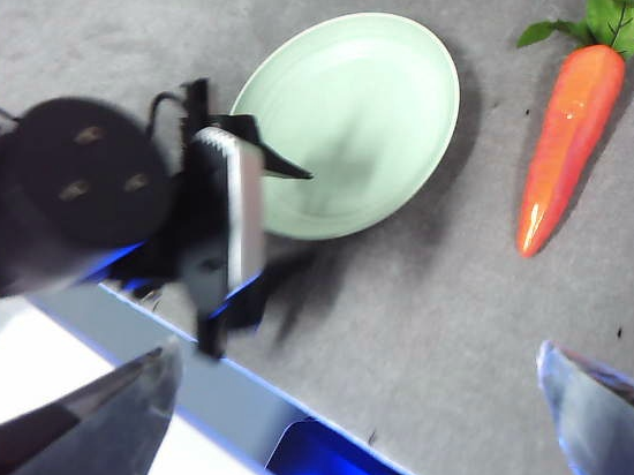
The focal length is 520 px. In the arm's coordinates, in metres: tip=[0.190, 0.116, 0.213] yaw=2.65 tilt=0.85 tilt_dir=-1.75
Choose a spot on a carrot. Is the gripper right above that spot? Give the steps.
Carrot: pixel (588, 87)
Going straight down, the gripper lands at: (475, 435)
Offset right in the picture: about 0.092 m
Offset up in the picture: about 0.198 m
Picture right, in the arm's axes = (cos(yaw), sin(yaw)) = (cos(2.65), sin(2.65)) = (-0.882, 0.472)
Picture up, in the arm's axes = (-sin(yaw), cos(yaw)) = (-0.472, -0.882)
Move = offset right * picture right + offset up * picture up = 0.092 * (-0.882, 0.472) + 0.198 * (-0.472, -0.882) = (-0.175, -0.131) m
Target = tip + move = (0.190, 0.116) + (-0.175, -0.131) = (0.015, -0.015) m
Distance to move = sqrt((-0.175)^2 + (-0.131)^2) = 0.219 m
Lined up (within 0.02 m)? 0.219 >= 0.02, so no
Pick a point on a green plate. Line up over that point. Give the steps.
Green plate: pixel (354, 100)
Going straight down, the gripper lands at: (475, 435)
Offset right in the picture: about -0.077 m
Offset up in the picture: about 0.266 m
Picture right, in the arm's axes = (cos(yaw), sin(yaw)) = (cos(2.65), sin(2.65)) = (-0.882, 0.472)
Picture up, in the arm's axes = (-sin(yaw), cos(yaw)) = (-0.472, -0.882)
Move = offset right * picture right + offset up * picture up = -0.077 * (-0.882, 0.472) + 0.266 * (-0.472, -0.882) = (-0.058, -0.271) m
Target = tip + move = (0.190, 0.116) + (-0.058, -0.271) = (0.132, -0.155) m
Distance to move = sqrt((-0.058)^2 + (-0.271)^2) = 0.277 m
Lined up before the move (within 0.02 m)? 0.277 >= 0.02, so no
